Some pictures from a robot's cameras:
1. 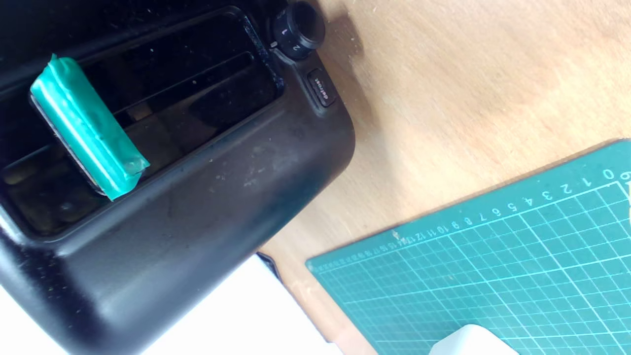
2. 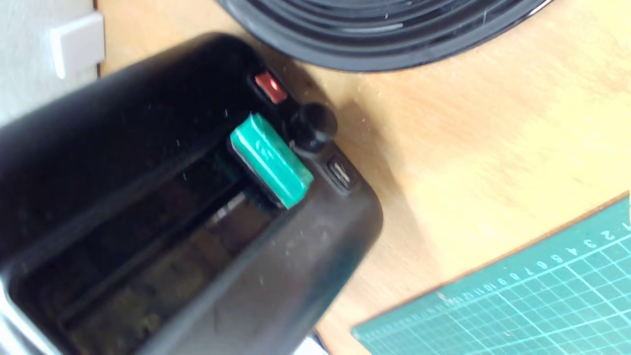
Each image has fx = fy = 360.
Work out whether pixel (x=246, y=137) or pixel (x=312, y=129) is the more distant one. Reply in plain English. Of pixel (x=246, y=137) and pixel (x=312, y=129), the one farther from the camera is pixel (x=312, y=129).
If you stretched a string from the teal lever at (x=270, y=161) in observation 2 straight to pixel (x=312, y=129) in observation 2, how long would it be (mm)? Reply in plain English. Measured point to point, the teal lever at (x=270, y=161) in observation 2 and pixel (x=312, y=129) in observation 2 are 46 millimetres apart.
